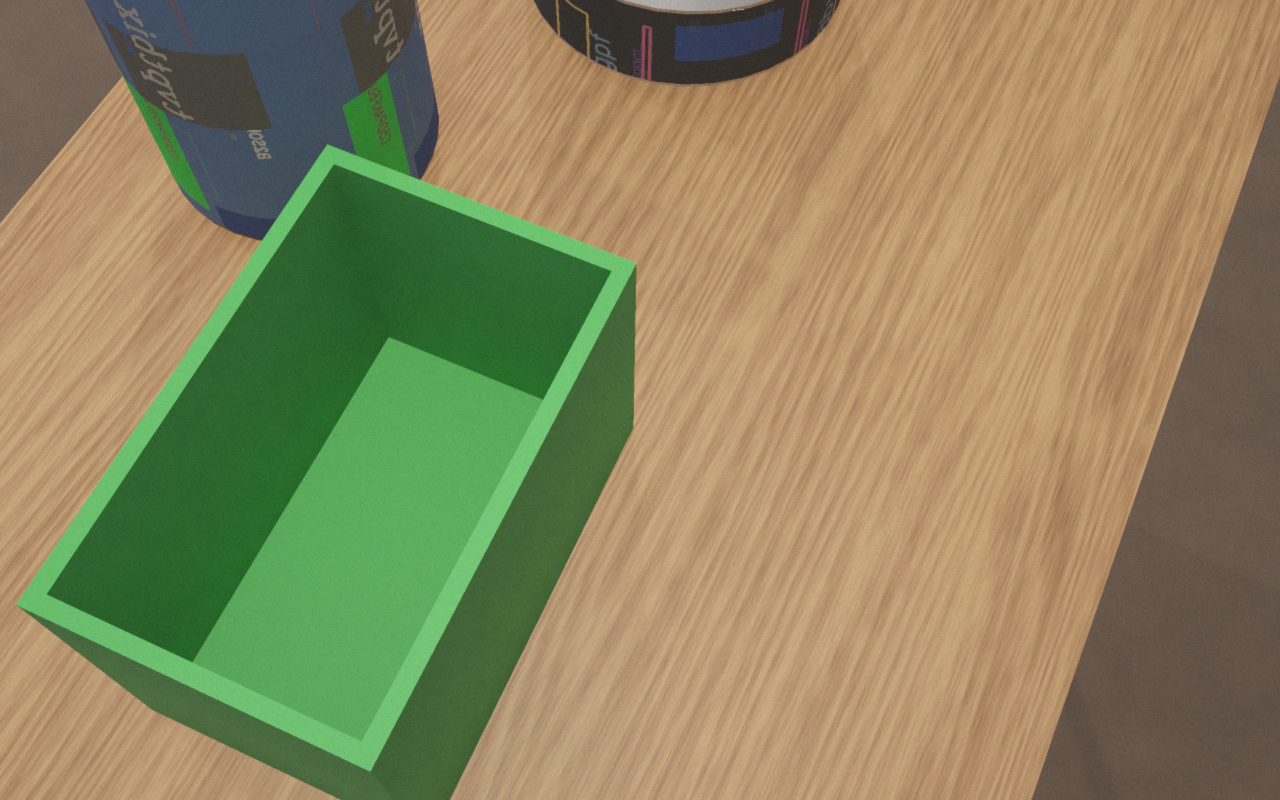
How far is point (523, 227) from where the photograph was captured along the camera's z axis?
244 mm

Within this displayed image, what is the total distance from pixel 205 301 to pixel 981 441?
0.18 meters

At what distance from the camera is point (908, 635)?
0.28 meters

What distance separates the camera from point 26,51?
3.006 feet

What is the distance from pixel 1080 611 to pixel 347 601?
153 millimetres

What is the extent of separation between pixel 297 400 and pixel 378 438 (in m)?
0.03

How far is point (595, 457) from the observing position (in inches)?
10.75

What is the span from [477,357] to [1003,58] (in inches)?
6.34

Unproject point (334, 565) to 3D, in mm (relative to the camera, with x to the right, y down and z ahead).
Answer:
(-64, 35, 283)

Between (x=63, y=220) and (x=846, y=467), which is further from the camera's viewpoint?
(x=63, y=220)

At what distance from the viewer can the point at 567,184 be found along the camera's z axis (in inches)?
13.03

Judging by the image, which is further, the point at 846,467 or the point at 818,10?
the point at 818,10

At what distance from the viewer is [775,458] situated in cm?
29.9

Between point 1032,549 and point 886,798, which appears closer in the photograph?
point 886,798

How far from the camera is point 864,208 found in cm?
32.9

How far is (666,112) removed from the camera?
0.34m

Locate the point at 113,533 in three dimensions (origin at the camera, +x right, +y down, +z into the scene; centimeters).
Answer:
(-8.7, 2.2, 22.5)
